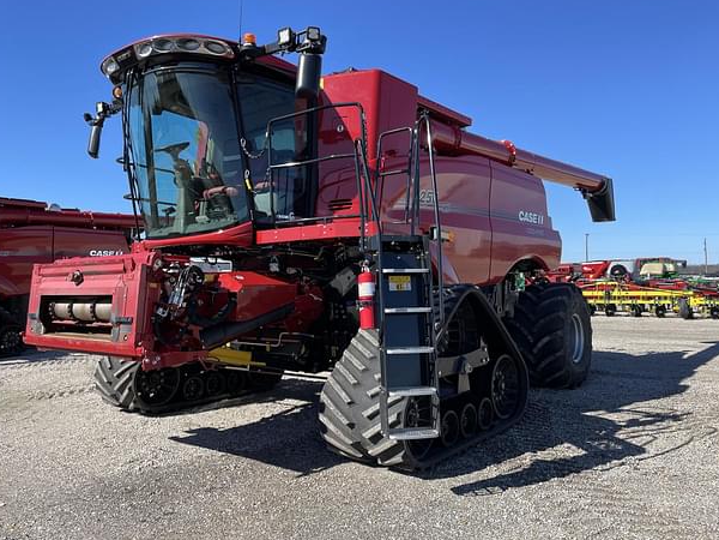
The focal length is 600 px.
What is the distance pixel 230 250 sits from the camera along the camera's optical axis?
5.31 m

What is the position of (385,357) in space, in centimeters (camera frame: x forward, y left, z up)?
(382, -16, -55)

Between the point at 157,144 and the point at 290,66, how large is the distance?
1318 mm

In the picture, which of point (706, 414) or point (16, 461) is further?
point (706, 414)

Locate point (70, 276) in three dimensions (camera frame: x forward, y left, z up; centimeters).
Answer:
(467, 225, -5)

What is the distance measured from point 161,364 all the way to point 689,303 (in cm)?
2134

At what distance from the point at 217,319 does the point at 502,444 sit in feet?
7.94

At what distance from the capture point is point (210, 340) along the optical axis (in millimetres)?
4351

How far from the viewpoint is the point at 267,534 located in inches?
125

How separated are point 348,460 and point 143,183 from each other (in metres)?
2.94

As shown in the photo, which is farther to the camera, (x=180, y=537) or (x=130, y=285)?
(x=130, y=285)

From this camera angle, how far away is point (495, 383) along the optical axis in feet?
17.4

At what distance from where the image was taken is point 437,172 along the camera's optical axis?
20.0 ft

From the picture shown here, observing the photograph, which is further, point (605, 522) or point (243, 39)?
point (243, 39)

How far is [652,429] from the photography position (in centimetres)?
534

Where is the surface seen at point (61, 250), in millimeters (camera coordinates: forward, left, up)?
(12742, 6318, 419)

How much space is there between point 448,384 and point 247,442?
67.9 inches

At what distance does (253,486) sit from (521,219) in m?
5.18

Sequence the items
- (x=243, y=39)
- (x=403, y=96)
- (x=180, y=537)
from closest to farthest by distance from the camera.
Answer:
(x=180, y=537), (x=243, y=39), (x=403, y=96)

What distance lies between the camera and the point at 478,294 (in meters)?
4.92

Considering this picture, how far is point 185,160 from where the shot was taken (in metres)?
5.02

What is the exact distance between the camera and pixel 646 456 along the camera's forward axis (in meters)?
4.49

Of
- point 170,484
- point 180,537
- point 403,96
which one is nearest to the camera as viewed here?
point 180,537
